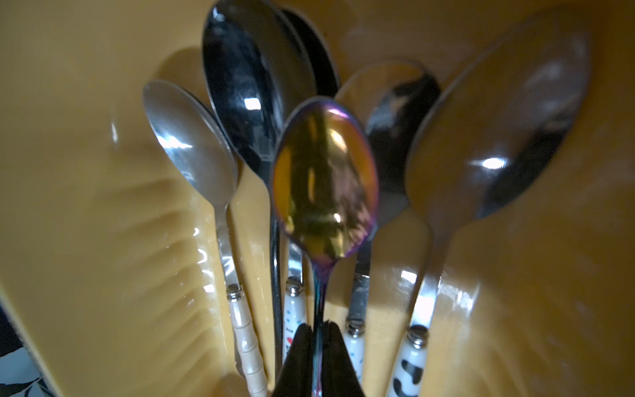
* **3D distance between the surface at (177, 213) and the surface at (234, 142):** 2.4 inches
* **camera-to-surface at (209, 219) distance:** 4.6 inches
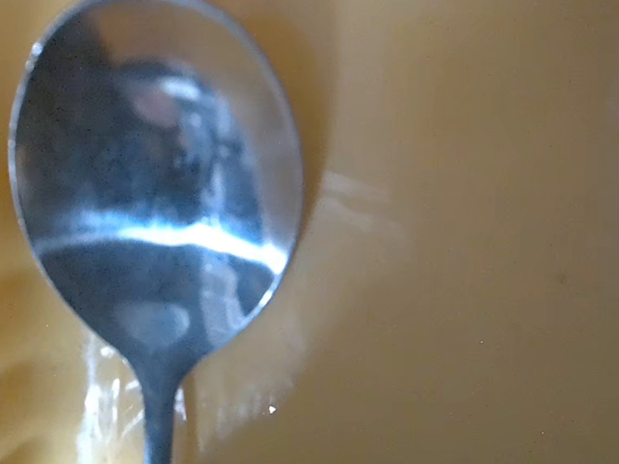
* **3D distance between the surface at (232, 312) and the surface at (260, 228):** 0.4 inches
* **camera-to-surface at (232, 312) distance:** 2.7 inches
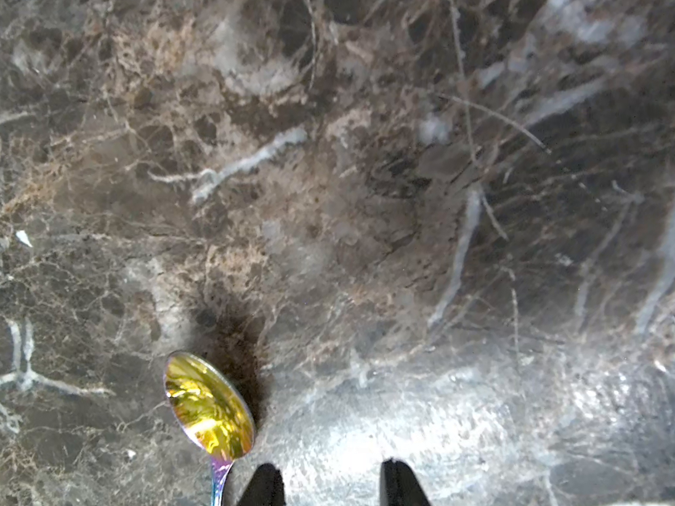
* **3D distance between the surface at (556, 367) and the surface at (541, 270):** 1.1 inches
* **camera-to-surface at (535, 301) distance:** 4.9 inches
